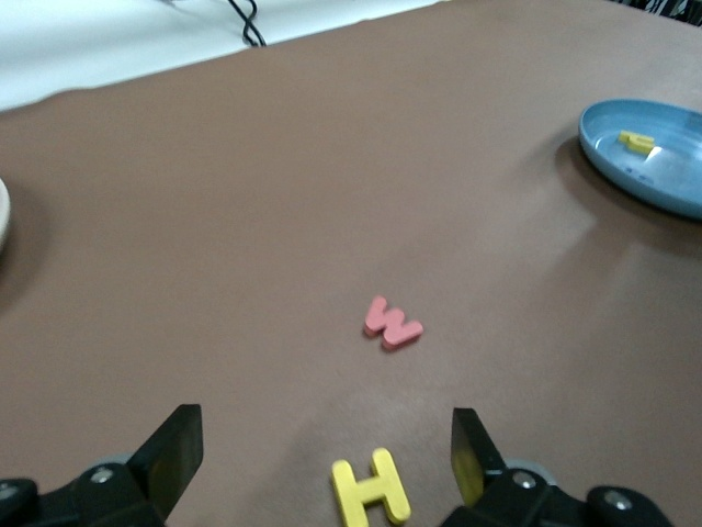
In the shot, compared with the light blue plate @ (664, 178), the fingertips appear lower.
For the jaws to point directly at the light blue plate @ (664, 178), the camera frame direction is up.
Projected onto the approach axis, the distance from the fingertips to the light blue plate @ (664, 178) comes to 25.8cm.
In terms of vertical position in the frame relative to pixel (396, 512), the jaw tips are further up.
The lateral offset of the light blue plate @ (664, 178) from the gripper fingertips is 31.1cm to the right.
